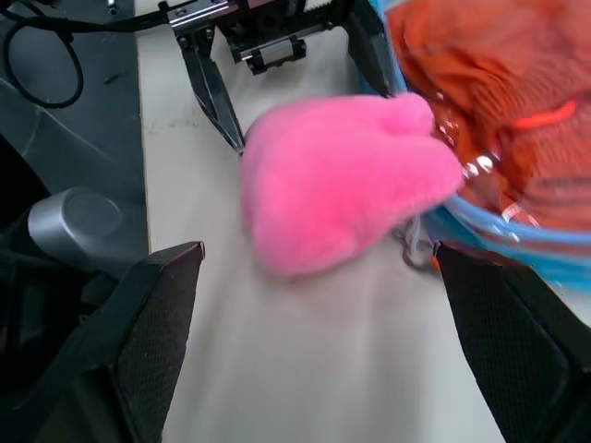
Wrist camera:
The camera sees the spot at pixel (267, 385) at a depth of 16.7 centimeters.
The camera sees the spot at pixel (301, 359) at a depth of 17.1 centimeters.
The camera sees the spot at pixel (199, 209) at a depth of 22.4 centimeters.
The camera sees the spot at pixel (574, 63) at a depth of 19.1 centimeters.
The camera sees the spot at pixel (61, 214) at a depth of 34.8 centimeters.
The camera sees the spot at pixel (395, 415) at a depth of 15.2 centimeters.
